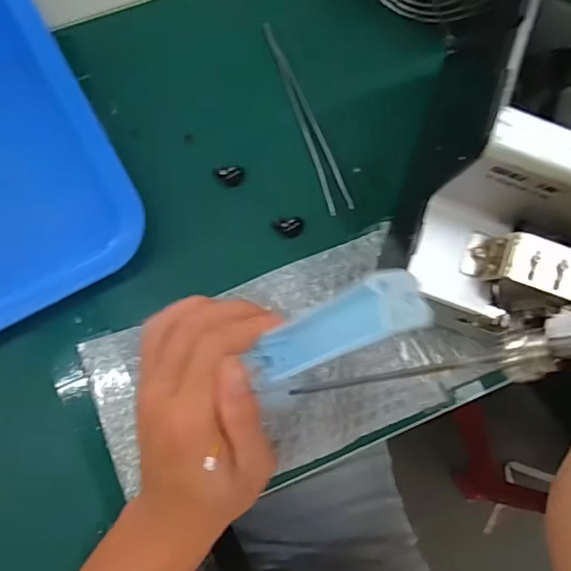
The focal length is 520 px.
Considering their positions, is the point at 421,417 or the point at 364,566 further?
the point at 364,566

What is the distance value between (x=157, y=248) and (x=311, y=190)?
0.11 m

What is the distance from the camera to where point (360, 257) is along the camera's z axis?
36.1 centimetres

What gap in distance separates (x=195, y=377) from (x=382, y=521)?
1.108 ft

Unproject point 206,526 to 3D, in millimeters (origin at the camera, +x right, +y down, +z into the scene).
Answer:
(-42, 127, 271)

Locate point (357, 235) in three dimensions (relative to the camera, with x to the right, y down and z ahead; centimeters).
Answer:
(5.1, -3.5, 36.5)

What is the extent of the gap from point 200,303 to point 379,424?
152 mm

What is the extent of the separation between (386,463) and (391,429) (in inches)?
8.15

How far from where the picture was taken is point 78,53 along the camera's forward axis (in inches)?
13.98

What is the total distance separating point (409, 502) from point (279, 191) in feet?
3.20

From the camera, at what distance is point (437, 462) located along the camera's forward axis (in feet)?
3.67

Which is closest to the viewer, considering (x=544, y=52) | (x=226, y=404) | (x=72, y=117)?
(x=226, y=404)

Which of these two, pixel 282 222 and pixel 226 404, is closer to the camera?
pixel 226 404

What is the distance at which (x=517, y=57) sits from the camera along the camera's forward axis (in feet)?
0.78

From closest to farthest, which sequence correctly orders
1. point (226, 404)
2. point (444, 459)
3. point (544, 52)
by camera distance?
point (226, 404), point (544, 52), point (444, 459)

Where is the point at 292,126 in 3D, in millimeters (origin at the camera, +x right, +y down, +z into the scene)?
(5, -112, 365)

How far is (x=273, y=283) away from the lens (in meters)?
0.34

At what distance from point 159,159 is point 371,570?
0.40 meters

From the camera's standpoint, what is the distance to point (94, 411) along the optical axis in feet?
1.09

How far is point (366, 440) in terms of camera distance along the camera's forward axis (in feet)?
1.14

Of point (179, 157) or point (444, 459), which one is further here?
point (444, 459)

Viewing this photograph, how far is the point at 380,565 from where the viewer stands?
47.9cm

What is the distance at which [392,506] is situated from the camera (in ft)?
1.71
